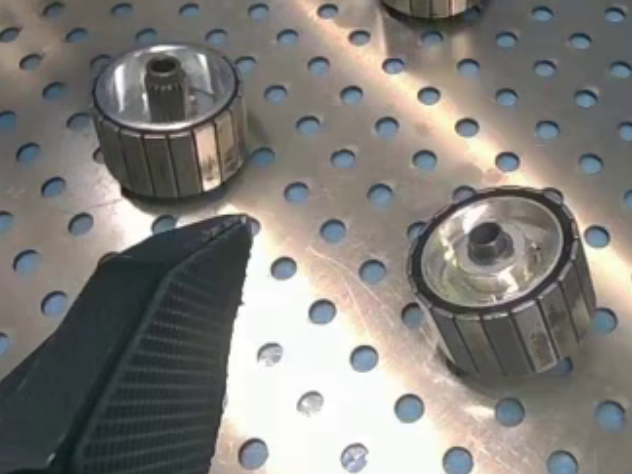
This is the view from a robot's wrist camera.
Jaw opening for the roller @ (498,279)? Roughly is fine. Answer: ~4 cm
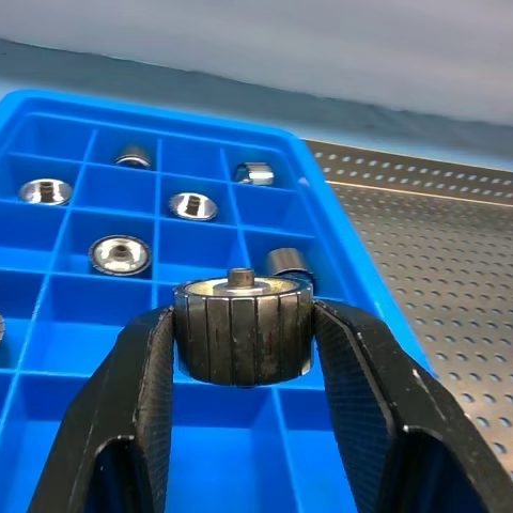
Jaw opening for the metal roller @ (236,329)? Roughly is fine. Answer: ~3 cm
